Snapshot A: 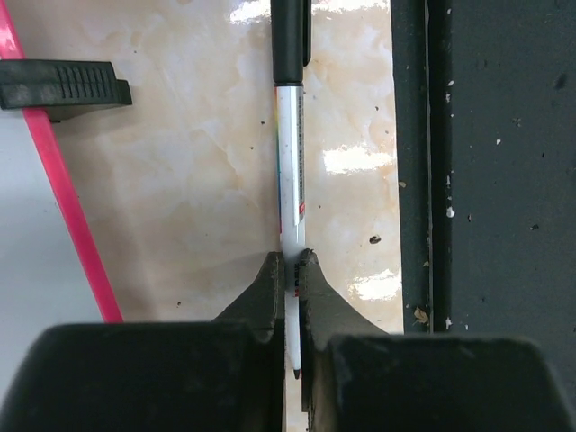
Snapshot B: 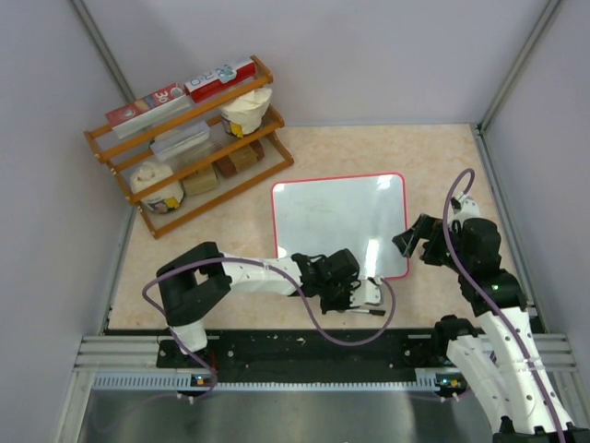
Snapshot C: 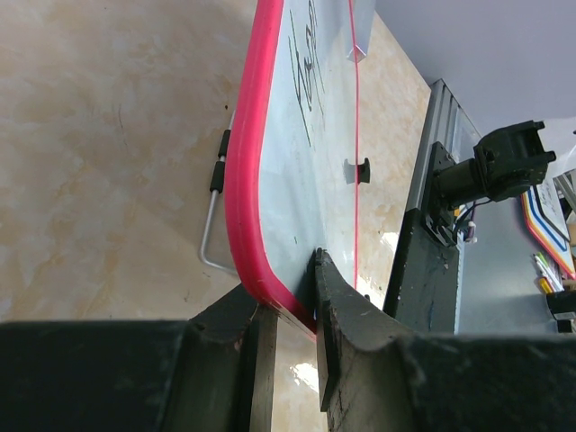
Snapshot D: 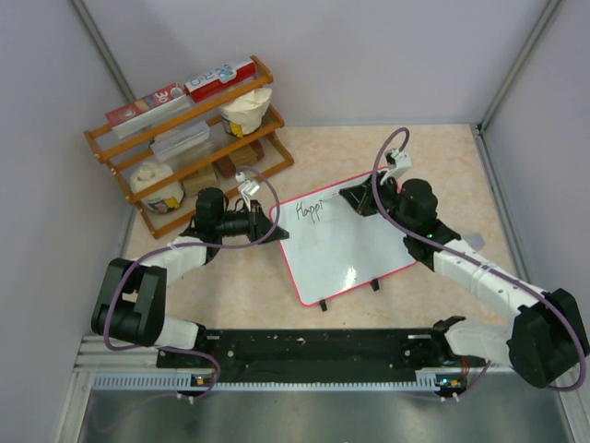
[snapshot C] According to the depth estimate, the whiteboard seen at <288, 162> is 10.2 centimetres from the camera.
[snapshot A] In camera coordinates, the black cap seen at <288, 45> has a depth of 11.8 centimetres.
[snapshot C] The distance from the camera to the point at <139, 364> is 3.3 centimetres.
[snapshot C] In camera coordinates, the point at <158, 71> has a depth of 27.6 centimetres.
